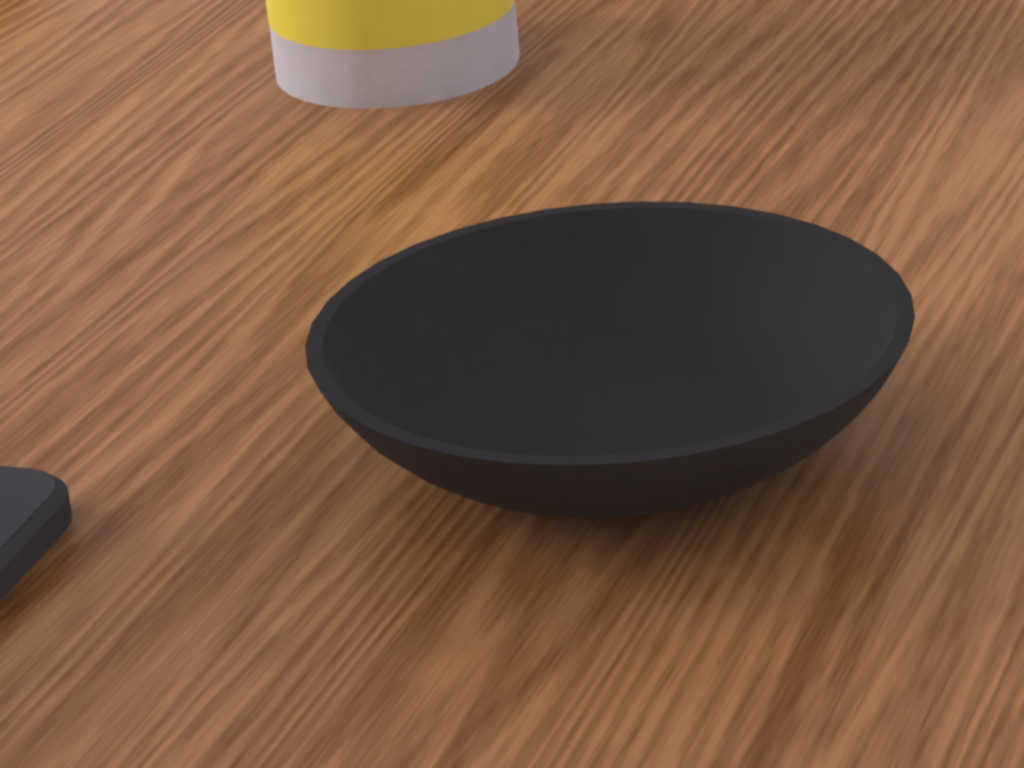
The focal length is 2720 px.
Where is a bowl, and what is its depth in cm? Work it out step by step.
Position in the image: (611, 353)
Endpoints: (312, 375), (907, 344)
Size in pixels = √((907 - 312)² + (375 - 344)²) = 596 px
True size ≈ 10.2 cm
Distance from the camera = focal length · true size / size in pixels = 2720 · 10.2 / 596 = 46.6 cm
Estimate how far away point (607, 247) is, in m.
0.53
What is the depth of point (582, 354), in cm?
51.6
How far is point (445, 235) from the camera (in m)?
0.52
